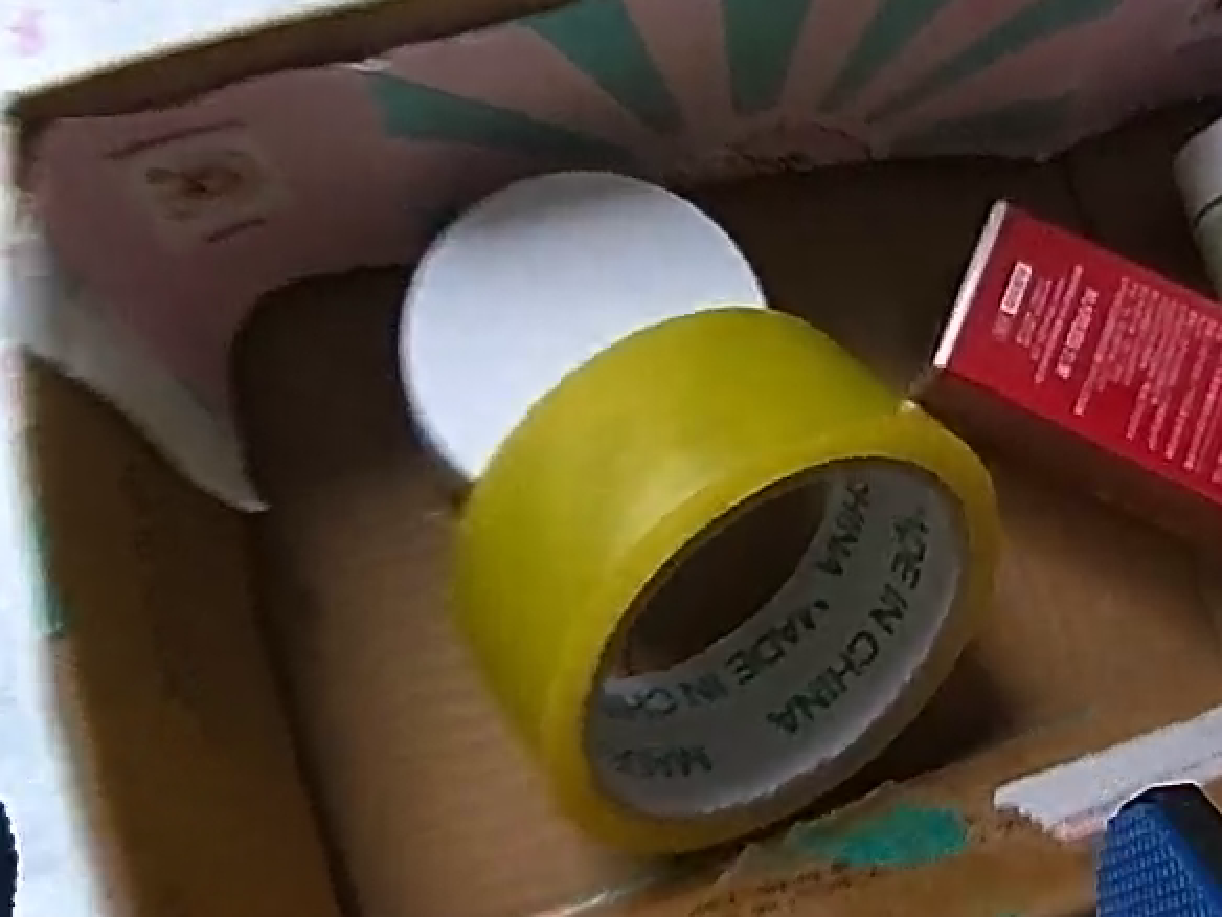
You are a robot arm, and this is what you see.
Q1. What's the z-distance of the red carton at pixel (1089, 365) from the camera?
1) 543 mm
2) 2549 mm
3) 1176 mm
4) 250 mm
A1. 4

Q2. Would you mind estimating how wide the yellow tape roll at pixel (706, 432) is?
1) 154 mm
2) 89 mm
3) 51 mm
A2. 2

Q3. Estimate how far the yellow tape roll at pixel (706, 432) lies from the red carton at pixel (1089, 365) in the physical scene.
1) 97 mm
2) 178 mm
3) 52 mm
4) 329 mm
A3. 1

